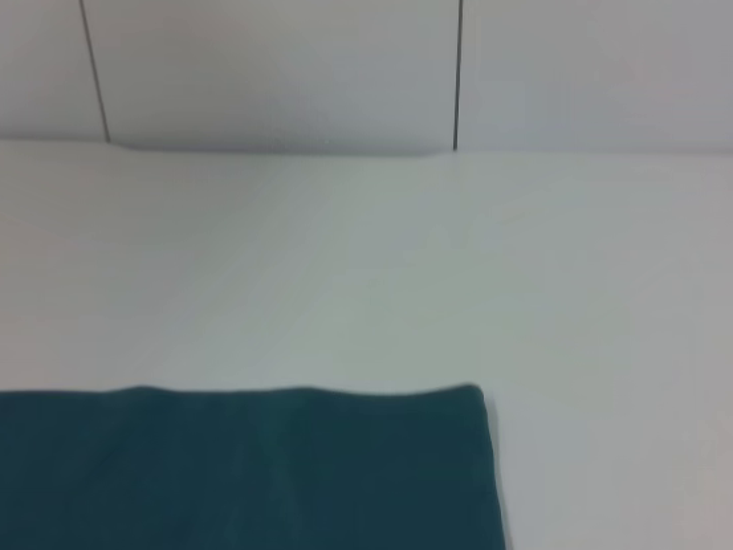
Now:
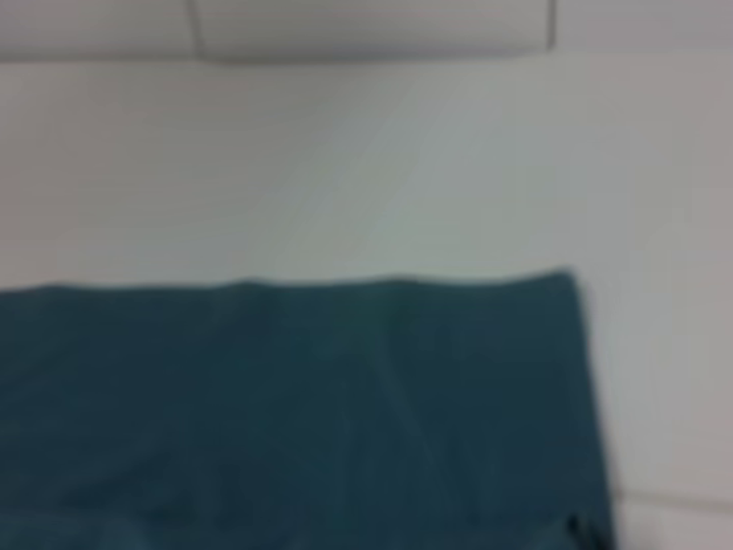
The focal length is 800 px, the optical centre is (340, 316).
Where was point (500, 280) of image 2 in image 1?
[407, 390]
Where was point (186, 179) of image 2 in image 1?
[80, 270]
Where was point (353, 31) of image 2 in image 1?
[262, 125]
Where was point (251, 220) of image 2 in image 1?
[148, 317]
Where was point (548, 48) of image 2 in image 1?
[454, 149]
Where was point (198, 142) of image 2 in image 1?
[96, 230]
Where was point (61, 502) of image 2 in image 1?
out of view
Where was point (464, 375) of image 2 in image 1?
[369, 496]
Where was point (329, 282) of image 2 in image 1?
[229, 388]
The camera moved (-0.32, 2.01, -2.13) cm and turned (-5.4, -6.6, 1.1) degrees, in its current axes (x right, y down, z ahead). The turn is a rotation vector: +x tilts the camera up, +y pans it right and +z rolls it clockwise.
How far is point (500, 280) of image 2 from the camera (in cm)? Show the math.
Same point in image 1: (407, 390)
Lens distortion: small
Without the rotation = (407, 390) rotated by (5.4, 6.6, -1.1) degrees = (501, 313)
Shift in y = 313 - 280 = 33 px
Pixels from centre = 313 - 316 = -3 px
Depth = (focal length × move down - pixels from centre × move ahead) / shift = (800 × 2.01 - (-3) × (-2.13)) / 33 = (1608 - 6.39) / 33 = 1601.61 / 33 = 48.5 cm
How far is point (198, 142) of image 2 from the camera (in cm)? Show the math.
Same point in image 1: (96, 230)
Lens distortion: small
Without the rotation = (96, 230) rotated by (5.4, 6.6, -1.1) degrees = (189, 160)
Shift in y = 160 - 142 = 18 px
Pixels from centre = 160 - 316 = -156 px
Depth = (focal length × move down - pixels from centre × move ahead) / shift = (800 × 2.01 - (-156) × (-2.13)) / 18 = (1608 - 332.28) / 18 = 1275.72 / 18 = 70.9 cm
